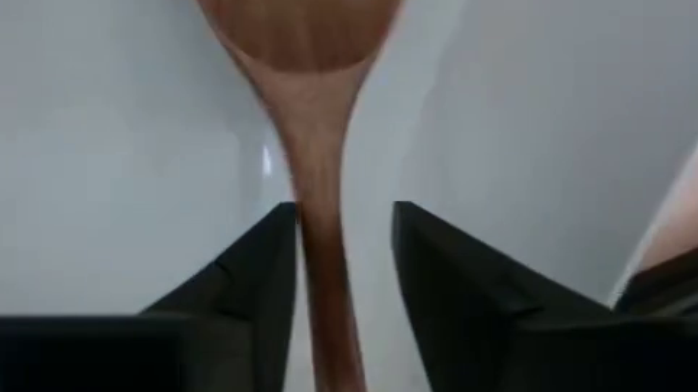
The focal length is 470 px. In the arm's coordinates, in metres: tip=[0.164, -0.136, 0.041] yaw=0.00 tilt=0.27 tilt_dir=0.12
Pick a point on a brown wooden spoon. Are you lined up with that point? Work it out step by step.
Brown wooden spoon: at (296, 7)
Going straight down, the gripper lands at: (293, 153)
Offset right in the image ≈ -0.009 m
Offset up in the image ≈ 0.047 m
Image right, in the arm's axes = (cos(yaw), sin(yaw)) = (cos(0.00), sin(0.00)) = (1.000, 0.000)
Image up, in the arm's axes = (-sin(yaw), cos(yaw)) = (0.000, 1.000)
Move = offset right × image right + offset up × image up = -0.009 × (1.000, 0.000) + 0.047 × (0.000, 1.000) = (-0.009, 0.047) m
Target = tip + move = (0.164, -0.136) + (-0.009, 0.047) = (0.155, -0.089) m
Distance to move = √((-0.009)² + 0.047²) = 0.048 m
Lined up (within 0.02 m)? 0.048 ≥ 0.02, so no
